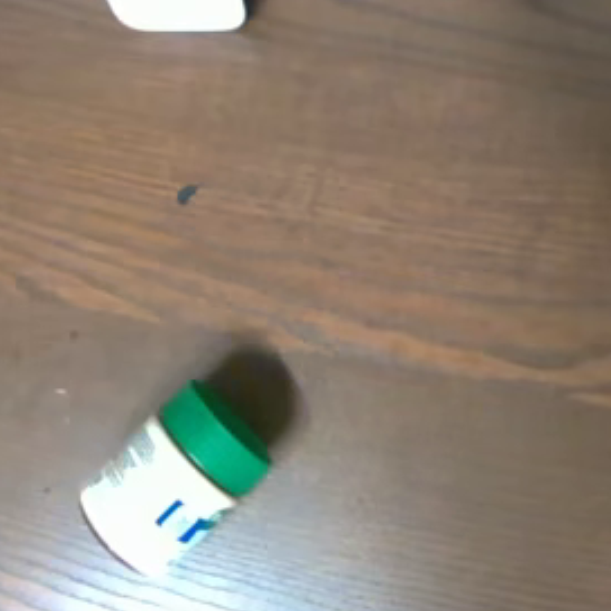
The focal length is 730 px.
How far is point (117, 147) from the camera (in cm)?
48.4
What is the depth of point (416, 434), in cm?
42.4
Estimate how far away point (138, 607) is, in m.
0.414
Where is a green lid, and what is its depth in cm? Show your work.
Position in the image: (212, 434)
Opposite edges: (172, 397), (257, 481)
Size in the image = sqrt((257 - 172)^2 + (481 - 397)^2) = 120 px
True size ≈ 6.2 cm
Depth = focal length * true size / size in the image = 730 * 6.2 / 120 = 37.7 cm
